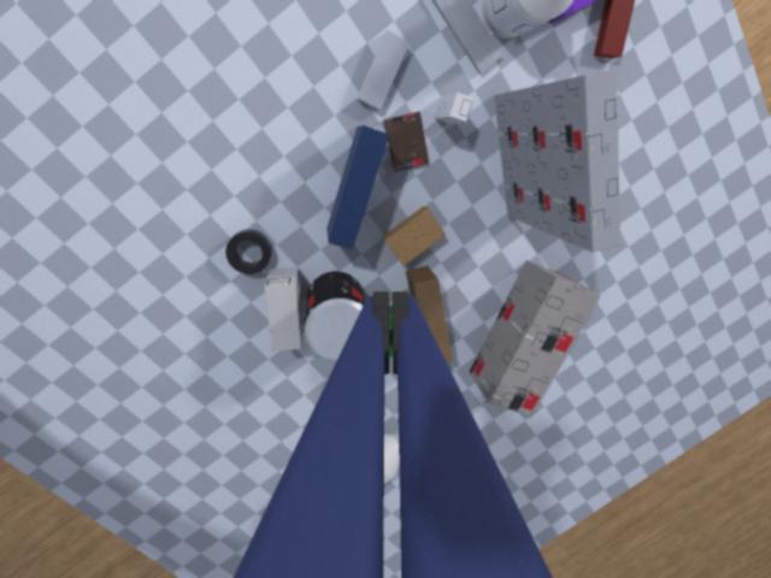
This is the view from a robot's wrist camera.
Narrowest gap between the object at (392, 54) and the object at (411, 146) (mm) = 11
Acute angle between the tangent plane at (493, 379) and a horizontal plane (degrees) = 89
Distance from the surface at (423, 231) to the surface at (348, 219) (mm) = 113
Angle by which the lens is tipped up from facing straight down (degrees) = 21
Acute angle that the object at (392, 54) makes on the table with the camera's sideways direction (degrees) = 64
